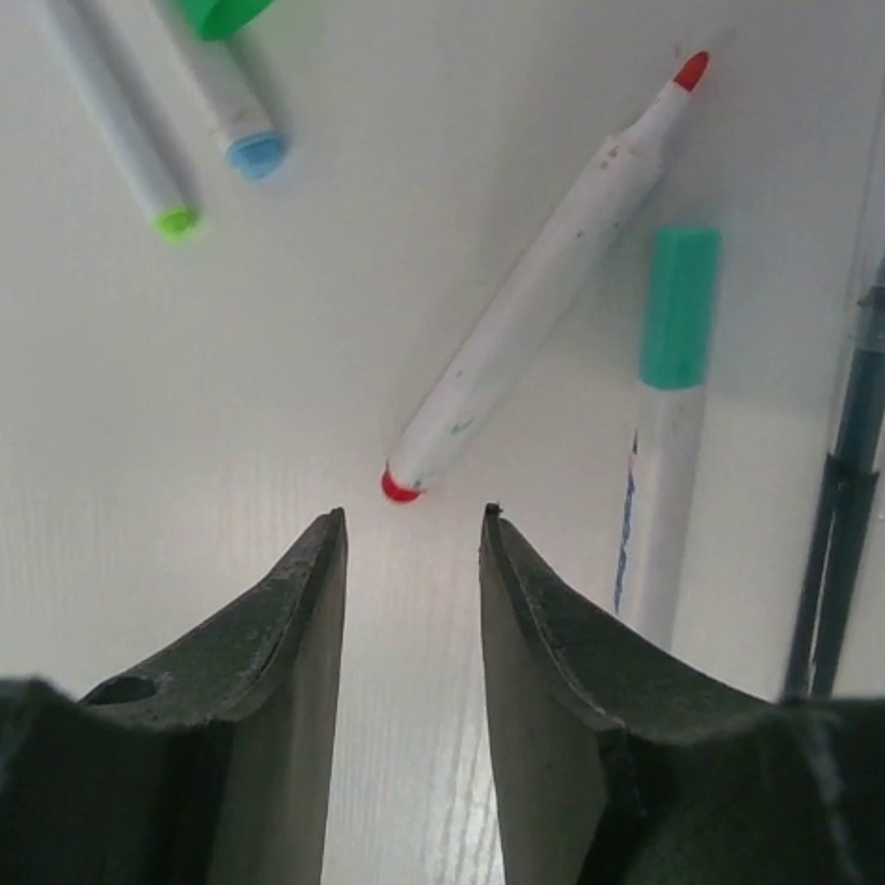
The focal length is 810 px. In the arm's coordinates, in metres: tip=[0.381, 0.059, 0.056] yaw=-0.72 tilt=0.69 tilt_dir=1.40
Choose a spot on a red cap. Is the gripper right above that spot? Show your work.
Red cap: pixel (395, 492)
Going straight down, the gripper lands at: (487, 457)
Gap right in the picture ~ -0.020 m
Gap up in the picture ~ -0.009 m
Picture right, in the arm's axes = (cos(yaw), sin(yaw)) = (cos(-0.72), sin(-0.72)) = (0.752, -0.659)
Picture up, in the arm's axes = (-sin(yaw), cos(yaw)) = (0.659, 0.752)
Move = gap right * picture right + gap up * picture up = -0.020 * (0.752, -0.659) + (-0.009) * (0.659, 0.752) = (-0.021, 0.006) m
New position = tip + move = (0.381, 0.059) + (-0.021, 0.006) = (0.360, 0.065) m
Distance to move = sqrt((-0.021)**2 + 0.006**2) = 0.022 m
Lined up (within 0.02 m)? 0.022 >= 0.02, so no
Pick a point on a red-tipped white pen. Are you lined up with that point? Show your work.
Red-tipped white pen: pixel (621, 176)
Going straight down, the gripper lands at: (487, 457)
Gap right in the picture ~ 0.026 m
Gap up in the picture ~ 0.063 m
Picture right, in the arm's axes = (cos(yaw), sin(yaw)) = (cos(-0.72), sin(-0.72)) = (0.752, -0.659)
Picture up, in the arm's axes = (-sin(yaw), cos(yaw)) = (0.659, 0.752)
Move = gap right * picture right + gap up * picture up = 0.026 * (0.752, -0.659) + 0.063 * (0.659, 0.752) = (0.061, 0.030) m
New position = tip + move = (0.381, 0.059) + (0.061, 0.030) = (0.442, 0.089) m
Distance to move = sqrt(0.061**2 + 0.030**2) = 0.068 m
Lined up (within 0.02 m)? 0.068 >= 0.02, so no
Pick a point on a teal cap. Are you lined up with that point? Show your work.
Teal cap: pixel (686, 243)
Going straight down, the gripper lands at: (487, 457)
Gap right in the picture ~ 0.040 m
Gap up in the picture ~ 0.051 m
Picture right, in the arm's axes = (cos(yaw), sin(yaw)) = (cos(-0.72), sin(-0.72)) = (0.752, -0.659)
Picture up, in the arm's axes = (-sin(yaw), cos(yaw)) = (0.659, 0.752)
Move = gap right * picture right + gap up * picture up = 0.040 * (0.752, -0.659) + 0.051 * (0.659, 0.752) = (0.064, 0.012) m
New position = tip + move = (0.381, 0.059) + (0.064, 0.012) = (0.445, 0.071) m
Distance to move = sqrt(0.064**2 + 0.012**2) = 0.065 m
Lined up (within 0.02 m)? 0.065 >= 0.02, so no
